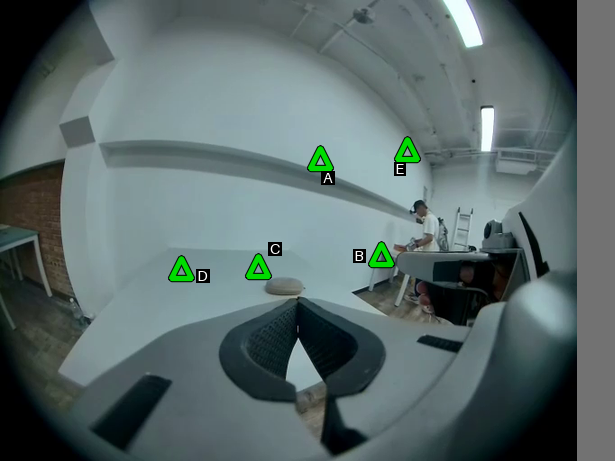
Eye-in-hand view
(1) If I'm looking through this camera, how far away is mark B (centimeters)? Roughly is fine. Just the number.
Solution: 219
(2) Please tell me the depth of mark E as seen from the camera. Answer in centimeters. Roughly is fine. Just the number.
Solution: 201
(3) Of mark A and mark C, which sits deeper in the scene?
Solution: mark A
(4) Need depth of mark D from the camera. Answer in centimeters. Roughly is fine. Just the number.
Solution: 65
